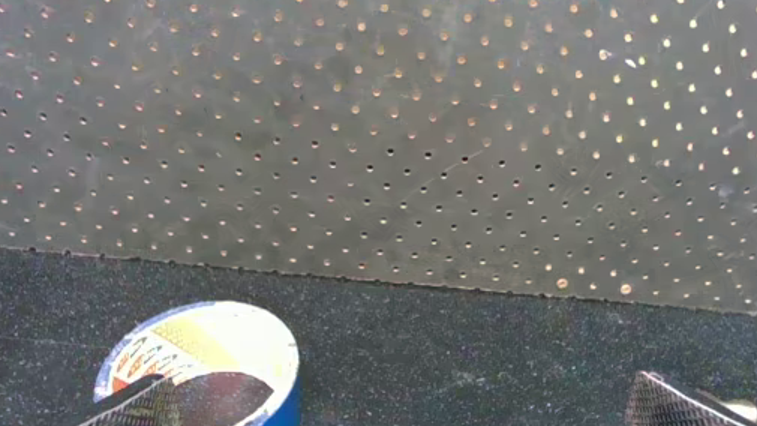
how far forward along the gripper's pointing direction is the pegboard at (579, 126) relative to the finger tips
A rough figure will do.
25 cm
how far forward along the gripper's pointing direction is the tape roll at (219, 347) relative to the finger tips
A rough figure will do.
14 cm
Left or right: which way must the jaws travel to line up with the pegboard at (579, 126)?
right
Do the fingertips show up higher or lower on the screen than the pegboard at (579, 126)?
lower
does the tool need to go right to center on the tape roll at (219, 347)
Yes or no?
no
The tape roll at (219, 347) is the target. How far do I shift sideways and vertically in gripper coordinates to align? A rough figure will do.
left by 11 cm / down by 12 cm
